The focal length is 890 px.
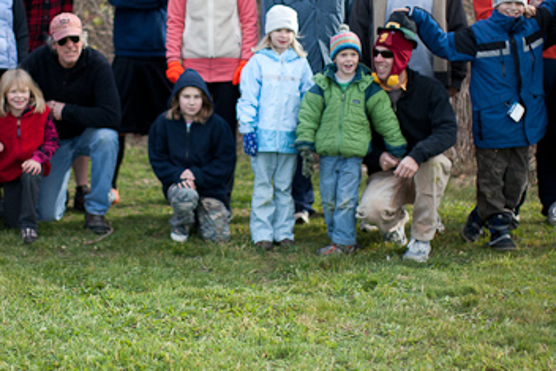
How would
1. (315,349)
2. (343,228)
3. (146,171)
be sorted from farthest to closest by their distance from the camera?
1. (146,171)
2. (343,228)
3. (315,349)

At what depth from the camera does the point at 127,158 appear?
977cm

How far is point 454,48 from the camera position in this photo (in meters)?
5.99

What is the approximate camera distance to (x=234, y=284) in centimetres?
519

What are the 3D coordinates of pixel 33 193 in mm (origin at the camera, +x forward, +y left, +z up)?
(6321, 1766, -61)

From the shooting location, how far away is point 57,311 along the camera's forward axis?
4652mm

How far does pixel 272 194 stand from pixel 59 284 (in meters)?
1.67

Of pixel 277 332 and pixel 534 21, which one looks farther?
pixel 534 21

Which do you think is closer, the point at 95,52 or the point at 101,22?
the point at 95,52

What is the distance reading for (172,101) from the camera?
6.33m

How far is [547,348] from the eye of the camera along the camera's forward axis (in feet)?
14.1

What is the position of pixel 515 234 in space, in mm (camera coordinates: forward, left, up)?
(6371, -1641, -330)

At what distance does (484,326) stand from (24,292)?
2.47m

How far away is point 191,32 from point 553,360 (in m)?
3.54

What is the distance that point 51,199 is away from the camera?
6.71 metres

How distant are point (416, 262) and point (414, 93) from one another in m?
1.14

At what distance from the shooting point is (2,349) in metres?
4.12

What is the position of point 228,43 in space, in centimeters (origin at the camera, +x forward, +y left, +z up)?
(650, 37, 105)

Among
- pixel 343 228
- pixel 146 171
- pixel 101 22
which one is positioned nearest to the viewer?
pixel 343 228

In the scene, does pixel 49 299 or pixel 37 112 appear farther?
pixel 37 112

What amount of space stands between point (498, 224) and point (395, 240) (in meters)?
0.68

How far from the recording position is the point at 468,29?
600cm

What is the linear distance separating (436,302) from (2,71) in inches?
148
